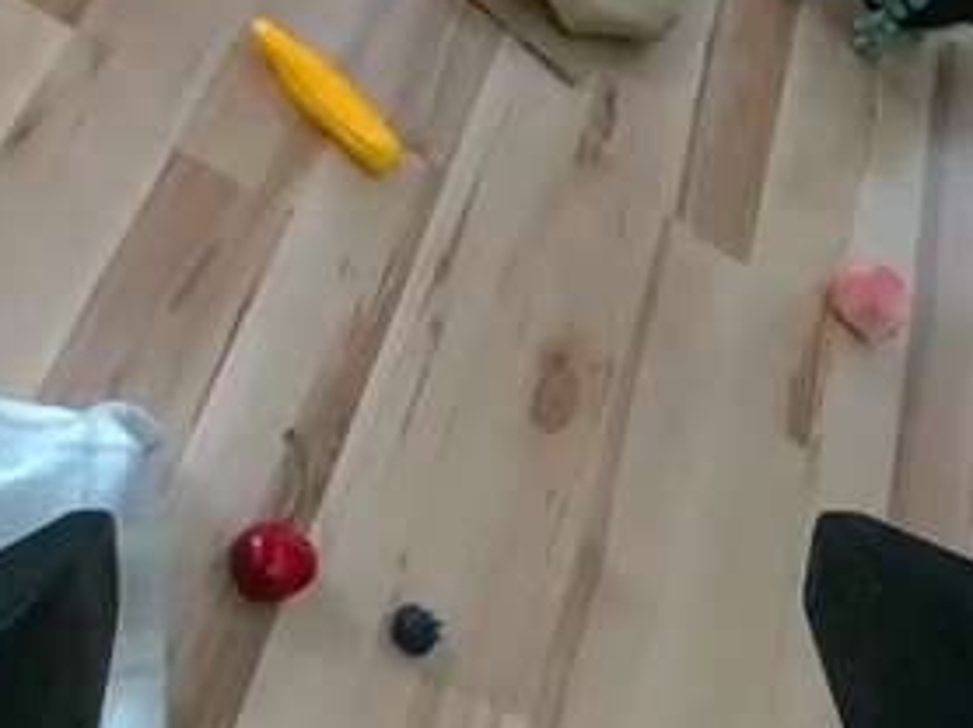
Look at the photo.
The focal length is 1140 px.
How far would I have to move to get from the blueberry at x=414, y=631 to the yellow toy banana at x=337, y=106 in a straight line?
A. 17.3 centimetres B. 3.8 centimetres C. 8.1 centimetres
A. 17.3 centimetres
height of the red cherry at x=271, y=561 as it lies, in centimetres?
2.1 centimetres
